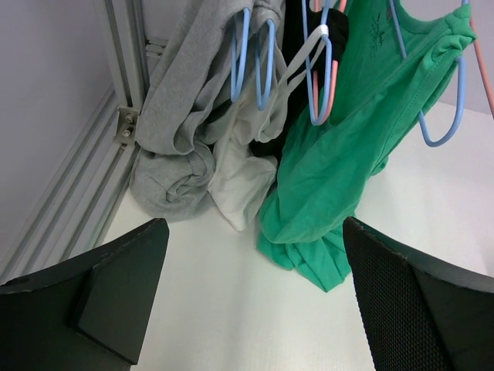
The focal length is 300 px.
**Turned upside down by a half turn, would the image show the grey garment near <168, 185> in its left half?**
no

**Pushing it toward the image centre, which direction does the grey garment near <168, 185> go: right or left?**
right

